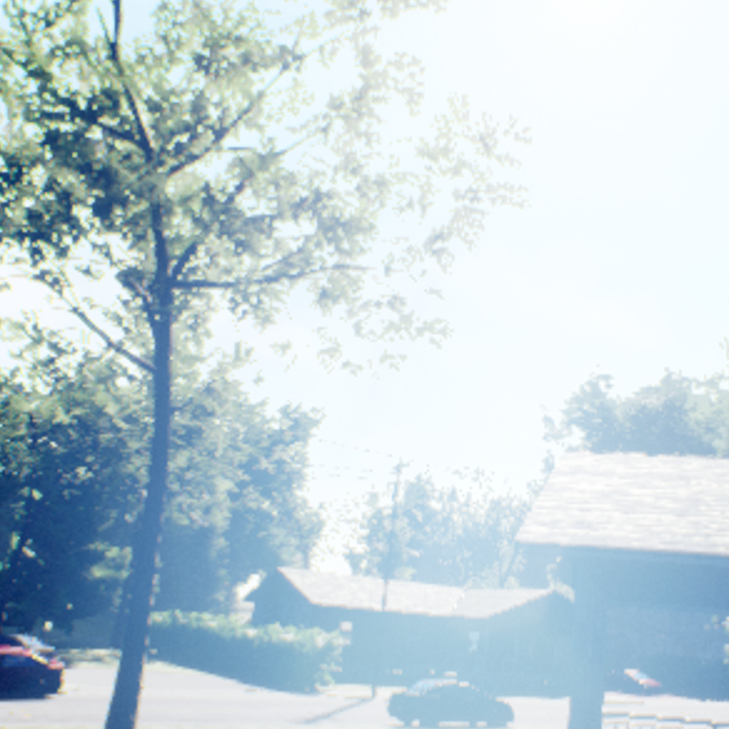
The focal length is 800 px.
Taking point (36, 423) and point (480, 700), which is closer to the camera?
point (480, 700)

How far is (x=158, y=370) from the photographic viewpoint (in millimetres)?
21631

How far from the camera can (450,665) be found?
176 feet

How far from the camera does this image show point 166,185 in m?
19.6

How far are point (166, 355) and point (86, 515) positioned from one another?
49.2 m

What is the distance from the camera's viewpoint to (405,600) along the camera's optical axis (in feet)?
178

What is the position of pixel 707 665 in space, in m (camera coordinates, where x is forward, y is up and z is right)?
(55.69, -23.12, 26.22)

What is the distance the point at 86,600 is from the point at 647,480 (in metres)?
63.5

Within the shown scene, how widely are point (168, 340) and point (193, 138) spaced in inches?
218

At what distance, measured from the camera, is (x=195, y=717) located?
27419mm

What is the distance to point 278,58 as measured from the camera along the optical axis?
18594mm

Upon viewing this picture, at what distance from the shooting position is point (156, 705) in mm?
30095

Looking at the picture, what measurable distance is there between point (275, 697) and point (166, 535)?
4852 centimetres

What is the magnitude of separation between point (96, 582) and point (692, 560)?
211 ft

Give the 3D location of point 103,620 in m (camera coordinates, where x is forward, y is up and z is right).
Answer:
(80.55, -24.96, -24.11)

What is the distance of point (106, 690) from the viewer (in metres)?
33.9

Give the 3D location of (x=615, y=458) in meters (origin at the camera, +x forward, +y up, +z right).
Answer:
(12.80, -1.60, 4.25)

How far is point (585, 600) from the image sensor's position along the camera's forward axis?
796 cm

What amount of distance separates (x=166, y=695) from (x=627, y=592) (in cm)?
2488
